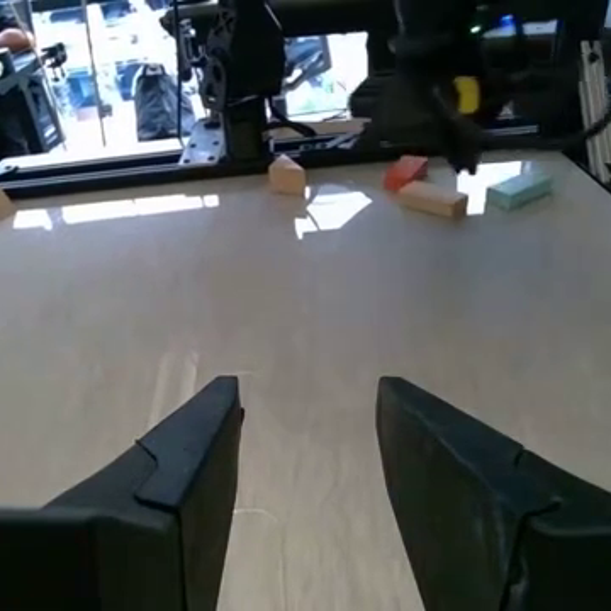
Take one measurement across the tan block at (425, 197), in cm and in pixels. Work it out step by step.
Physical size ≈ 6.6 cm
Endpoints: (399, 192), (466, 205)
Size in the image = √((466 - 399)² + (205 - 192)²) = 68 px
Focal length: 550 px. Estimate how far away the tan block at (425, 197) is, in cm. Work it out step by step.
Depth = focal length · physical size / size in the image = 550 · 6.6 / 68 = 53.4 cm
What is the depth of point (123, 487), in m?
0.064
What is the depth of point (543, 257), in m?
0.455
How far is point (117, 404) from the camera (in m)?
0.379
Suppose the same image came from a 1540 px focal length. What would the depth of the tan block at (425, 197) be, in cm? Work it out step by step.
Depth = focal length · physical size / size in the image = 1540 · 6.6 / 68 = 149.5 cm
